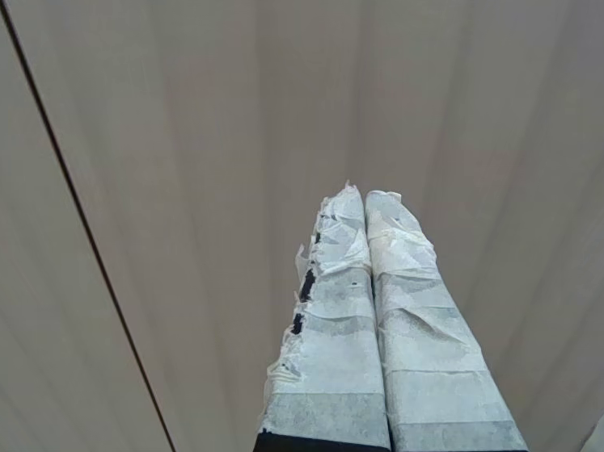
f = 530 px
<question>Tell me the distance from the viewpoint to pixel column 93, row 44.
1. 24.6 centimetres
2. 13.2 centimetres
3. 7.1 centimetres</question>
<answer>1</answer>
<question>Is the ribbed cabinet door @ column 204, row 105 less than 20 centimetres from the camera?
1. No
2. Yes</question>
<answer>1</answer>
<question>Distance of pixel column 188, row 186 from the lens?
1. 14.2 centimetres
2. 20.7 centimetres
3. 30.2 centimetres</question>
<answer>3</answer>
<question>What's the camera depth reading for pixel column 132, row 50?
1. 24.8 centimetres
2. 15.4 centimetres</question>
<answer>1</answer>
